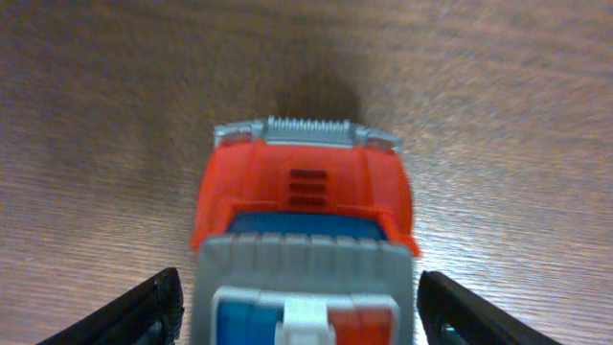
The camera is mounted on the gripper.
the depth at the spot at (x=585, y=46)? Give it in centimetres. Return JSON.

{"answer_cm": 11.2}

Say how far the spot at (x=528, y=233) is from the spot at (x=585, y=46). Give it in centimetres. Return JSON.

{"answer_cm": 7.2}

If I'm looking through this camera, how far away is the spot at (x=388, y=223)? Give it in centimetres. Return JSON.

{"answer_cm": 7.3}

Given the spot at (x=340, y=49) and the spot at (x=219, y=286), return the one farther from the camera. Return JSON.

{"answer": "spot at (x=340, y=49)"}

